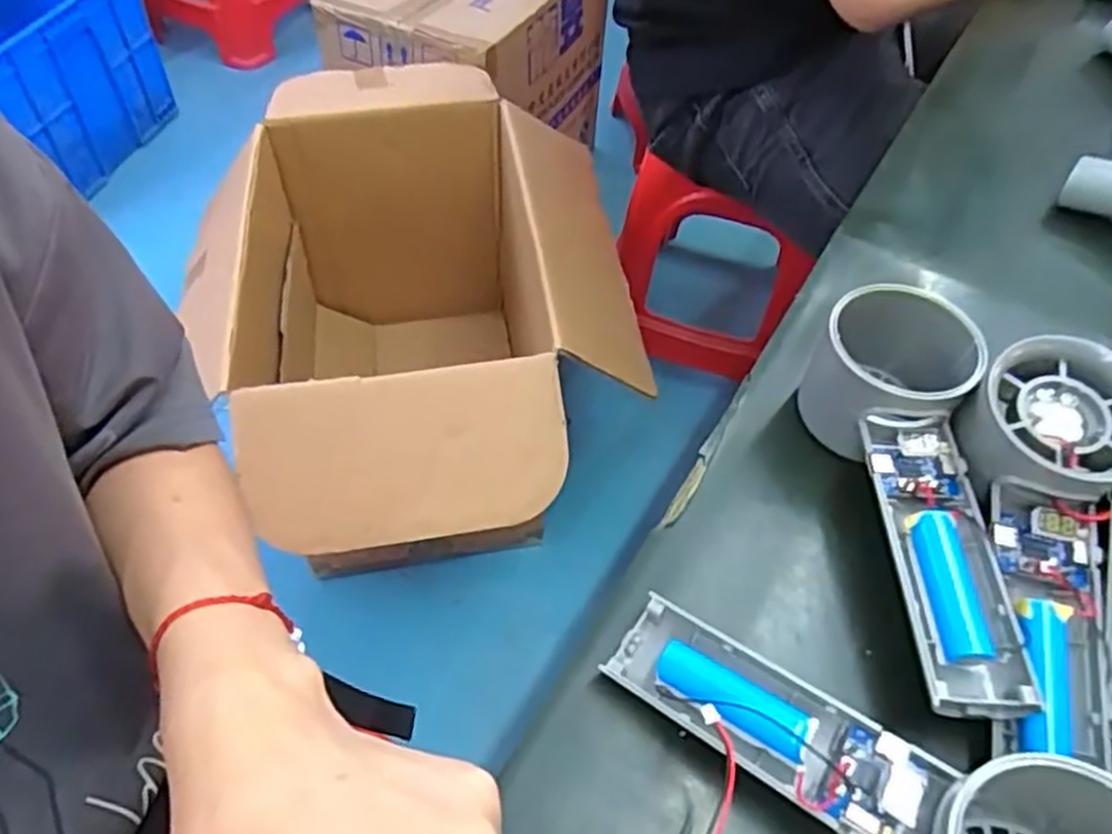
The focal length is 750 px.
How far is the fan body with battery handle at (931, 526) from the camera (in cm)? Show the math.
Edge pixels: (877, 283), (942, 715)
Real span ≈ 16.3 cm
Span in pixels = √((942 - 877)² + (715 - 283)²) = 437 px
Distance from the camera = focal length · real span / span in pixels = 750 · 16.3 / 437 = 28.0 cm
